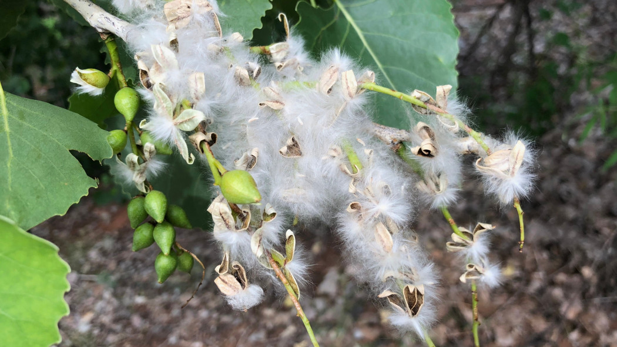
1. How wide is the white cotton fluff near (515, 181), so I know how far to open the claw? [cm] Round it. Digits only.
2
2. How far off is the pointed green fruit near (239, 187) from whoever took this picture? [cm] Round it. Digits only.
13
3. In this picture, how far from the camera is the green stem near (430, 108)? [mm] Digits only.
144
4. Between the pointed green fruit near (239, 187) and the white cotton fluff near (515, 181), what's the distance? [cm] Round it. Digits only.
7
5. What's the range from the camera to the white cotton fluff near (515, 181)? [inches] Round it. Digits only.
6
